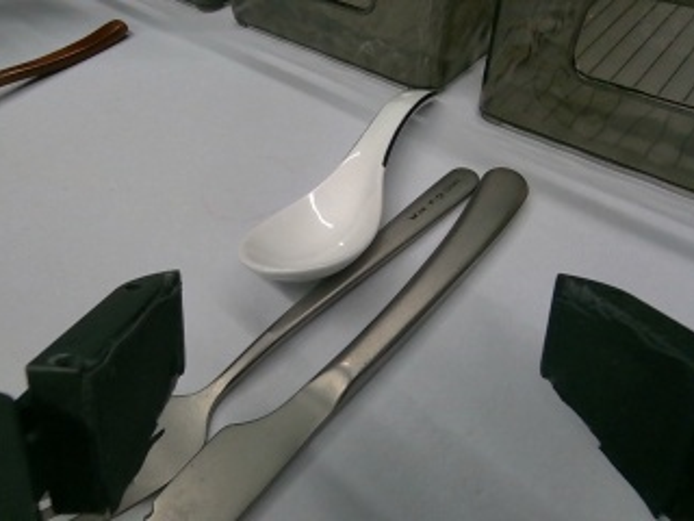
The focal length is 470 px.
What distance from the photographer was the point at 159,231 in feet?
0.587

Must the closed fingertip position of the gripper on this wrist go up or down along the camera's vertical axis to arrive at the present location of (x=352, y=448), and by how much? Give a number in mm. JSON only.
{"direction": "down", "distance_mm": 41}

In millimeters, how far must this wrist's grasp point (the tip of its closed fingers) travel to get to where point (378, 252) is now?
55

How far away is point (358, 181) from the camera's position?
7.07 inches

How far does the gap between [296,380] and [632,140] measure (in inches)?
5.88

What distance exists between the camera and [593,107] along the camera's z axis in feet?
0.590

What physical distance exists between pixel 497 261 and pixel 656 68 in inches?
5.62

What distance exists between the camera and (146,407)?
75 millimetres

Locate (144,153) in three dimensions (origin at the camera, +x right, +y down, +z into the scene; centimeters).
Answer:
(-9.4, -5.0, 21.1)

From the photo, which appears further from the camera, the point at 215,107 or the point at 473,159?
the point at 215,107

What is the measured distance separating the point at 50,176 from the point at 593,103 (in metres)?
0.226

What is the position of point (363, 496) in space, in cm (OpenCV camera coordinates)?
(0.4, 5.9, 11.8)

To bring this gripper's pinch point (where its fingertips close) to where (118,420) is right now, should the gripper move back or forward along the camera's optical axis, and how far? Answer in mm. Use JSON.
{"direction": "back", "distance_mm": 47}

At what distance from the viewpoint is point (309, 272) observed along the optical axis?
0.484 ft

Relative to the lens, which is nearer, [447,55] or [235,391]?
[235,391]

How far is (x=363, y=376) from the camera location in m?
0.136

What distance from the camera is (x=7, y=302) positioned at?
0.526 feet

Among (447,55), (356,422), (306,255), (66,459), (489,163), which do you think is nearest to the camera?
(66,459)

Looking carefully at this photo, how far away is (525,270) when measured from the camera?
0.161 m

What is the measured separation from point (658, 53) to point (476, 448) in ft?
0.716

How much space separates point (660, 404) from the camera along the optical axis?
2.79 inches

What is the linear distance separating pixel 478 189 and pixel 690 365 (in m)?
0.121

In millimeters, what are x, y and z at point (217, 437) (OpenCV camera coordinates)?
(-35, 48, 126)

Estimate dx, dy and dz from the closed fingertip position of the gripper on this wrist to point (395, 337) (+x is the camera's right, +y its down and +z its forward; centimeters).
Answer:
(1.3, 1.5, 3.0)

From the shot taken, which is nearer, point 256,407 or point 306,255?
point 256,407

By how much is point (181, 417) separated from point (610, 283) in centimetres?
13.9

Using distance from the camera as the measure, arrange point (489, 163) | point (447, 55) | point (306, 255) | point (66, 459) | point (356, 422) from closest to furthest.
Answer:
point (66, 459) → point (356, 422) → point (306, 255) → point (489, 163) → point (447, 55)
